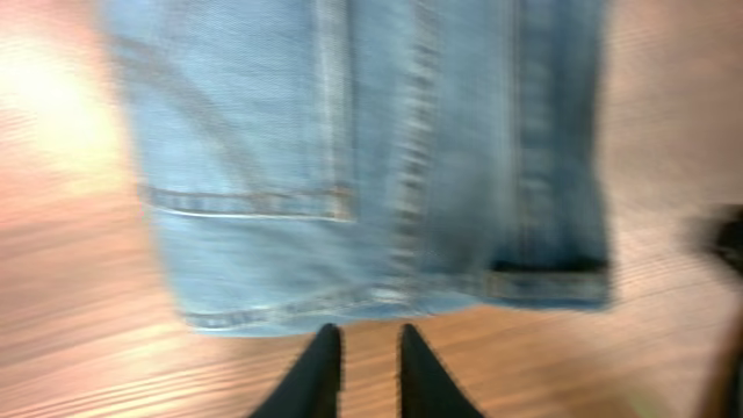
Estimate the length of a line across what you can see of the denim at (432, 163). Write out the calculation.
Actual size ≈ 27.1 cm
Endpoints: (142, 169), (594, 161)
Size in the image = √((594 − 142)² + (169 − 161)²) = 452 px
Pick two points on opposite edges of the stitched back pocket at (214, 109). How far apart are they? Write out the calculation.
Actual size ≈ 11.4 cm
Endpoints: (127, 109), (348, 109)
Size in the image = 348 − 127 = 221 px
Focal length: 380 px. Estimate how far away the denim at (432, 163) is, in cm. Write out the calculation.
Depth = focal length × actual size ÷ size in the image = 380 × 27.1 ÷ 452 = 22.8 cm
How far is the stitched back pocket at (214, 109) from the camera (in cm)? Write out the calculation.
Depth = focal length × actual size ÷ size in the image = 380 × 11.4 ÷ 221 = 19.6 cm
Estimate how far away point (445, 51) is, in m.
0.206
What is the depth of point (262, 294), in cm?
23.8
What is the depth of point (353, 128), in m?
0.212
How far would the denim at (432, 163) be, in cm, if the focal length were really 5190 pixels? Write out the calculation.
Depth = focal length × actual size ÷ size in the image = 5190 × 27.1 ÷ 452 = 311.2 cm
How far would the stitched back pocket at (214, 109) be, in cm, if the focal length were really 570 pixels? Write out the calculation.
Depth = focal length × actual size ÷ size in the image = 570 × 11.4 ÷ 221 = 29.4 cm
